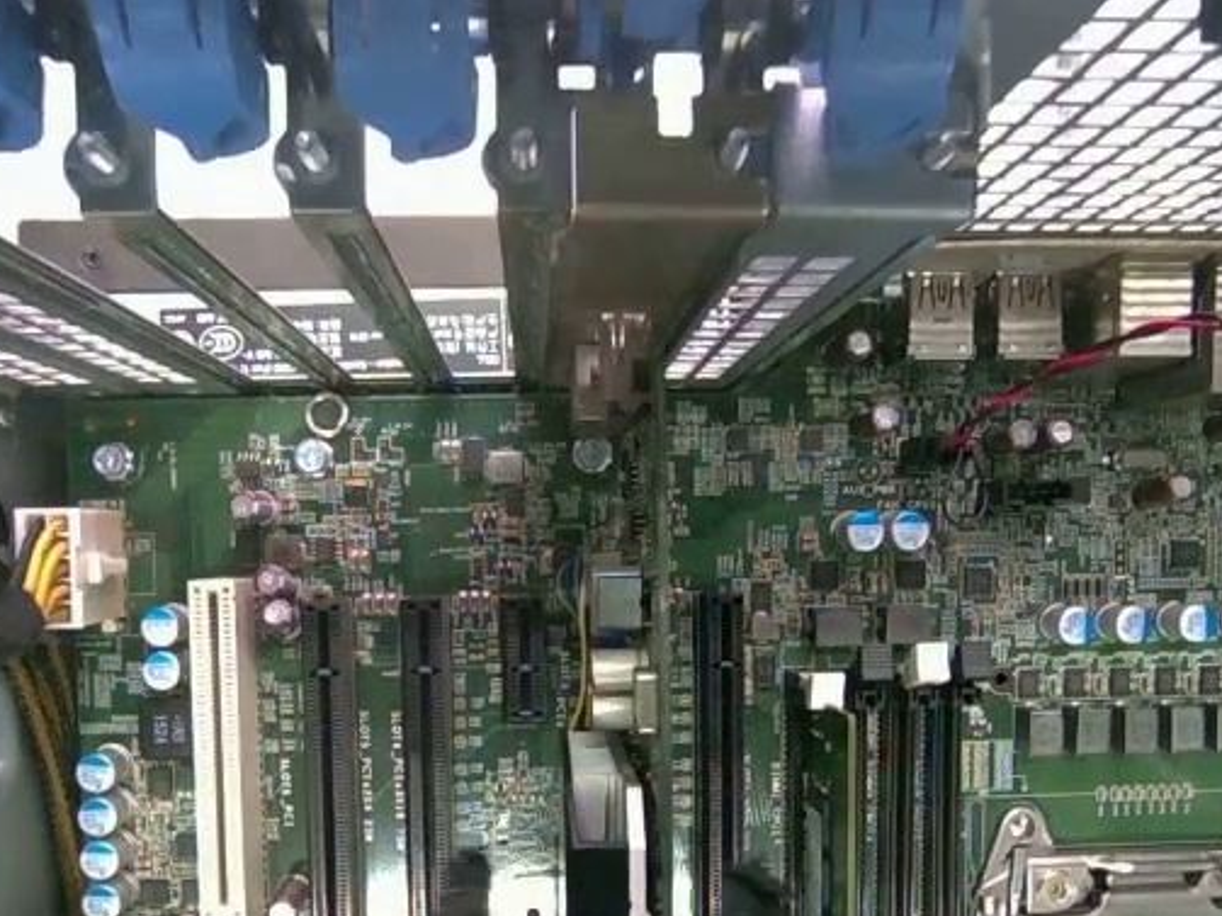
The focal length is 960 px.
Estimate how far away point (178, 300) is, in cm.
12.8
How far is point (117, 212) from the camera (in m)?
0.094
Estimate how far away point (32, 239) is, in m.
0.102
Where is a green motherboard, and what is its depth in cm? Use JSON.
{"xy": [448, 555], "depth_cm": 20.3}
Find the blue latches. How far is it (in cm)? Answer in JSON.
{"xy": [409, 69], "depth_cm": 8.2}
